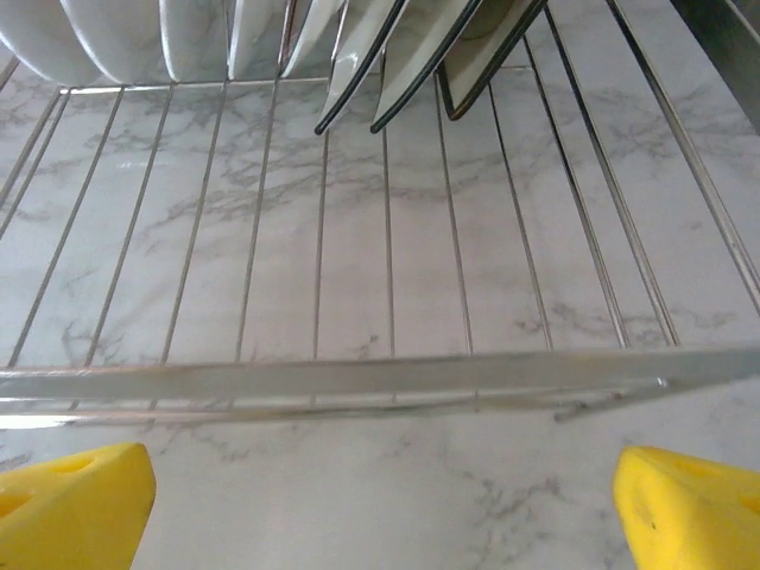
to point at the dish rack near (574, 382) how must the gripper move in left right and up down Roughly 3.5 centimeters to the right and 2.0 centimeters up.
How far am I from the plate near (36, 29), measured at the fingertips? The gap is 27.0 centimeters.
Depth estimate for the dish rack, please. 8.6 centimeters from the camera.
